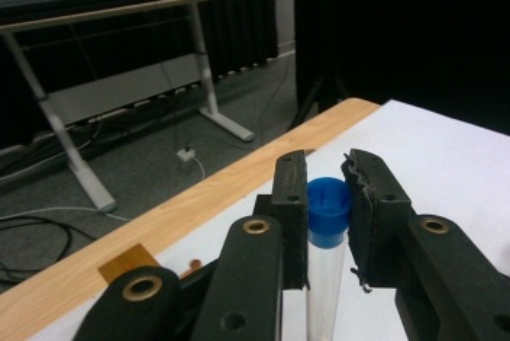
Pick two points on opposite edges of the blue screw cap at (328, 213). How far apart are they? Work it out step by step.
Real size ~ 2.1 cm
Edges: (328, 177), (328, 247)
Size in the image = 247 - 177 = 70 px
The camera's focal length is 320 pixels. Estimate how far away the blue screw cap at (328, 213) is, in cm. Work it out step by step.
Depth = focal length * real size / size in the image = 320 * 2.1 / 70 = 9.6 cm
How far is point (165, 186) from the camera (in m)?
1.412
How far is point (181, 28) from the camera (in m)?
1.868
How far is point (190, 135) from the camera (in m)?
1.757
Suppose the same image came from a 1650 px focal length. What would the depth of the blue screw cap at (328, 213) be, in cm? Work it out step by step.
Depth = focal length * real size / size in the image = 1650 * 2.1 / 70 = 49.5 cm
